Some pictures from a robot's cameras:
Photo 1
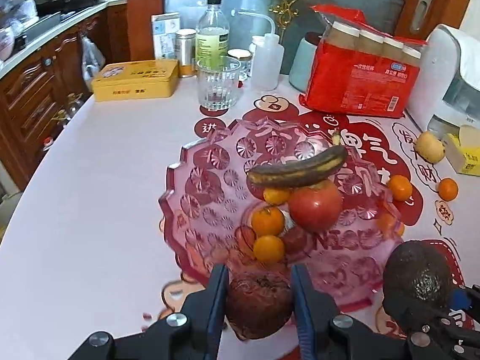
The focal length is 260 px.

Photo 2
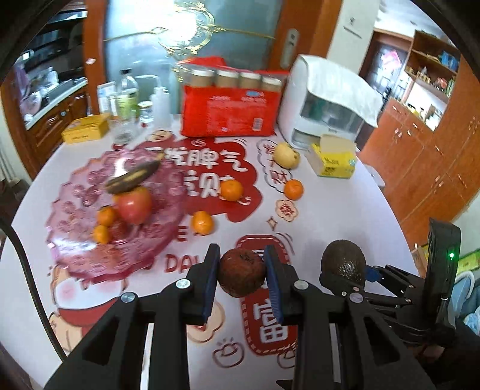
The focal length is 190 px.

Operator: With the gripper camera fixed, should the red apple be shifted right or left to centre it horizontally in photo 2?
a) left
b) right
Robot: b
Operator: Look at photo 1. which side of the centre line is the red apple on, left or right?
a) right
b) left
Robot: a
